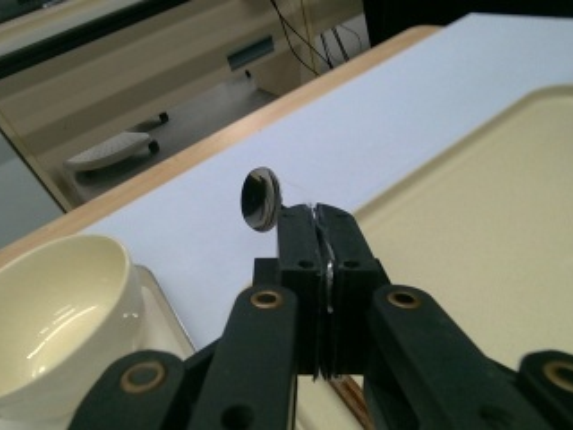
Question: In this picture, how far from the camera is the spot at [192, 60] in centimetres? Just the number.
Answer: 142.1

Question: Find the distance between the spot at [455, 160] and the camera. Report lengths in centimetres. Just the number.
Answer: 33.8

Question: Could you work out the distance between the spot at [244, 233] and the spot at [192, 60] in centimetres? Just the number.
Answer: 127.5

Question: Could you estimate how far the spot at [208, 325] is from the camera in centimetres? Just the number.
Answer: 26.9

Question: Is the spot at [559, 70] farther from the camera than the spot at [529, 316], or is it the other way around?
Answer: spot at [559, 70]

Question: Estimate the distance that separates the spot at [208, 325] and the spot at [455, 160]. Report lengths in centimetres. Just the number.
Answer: 24.4

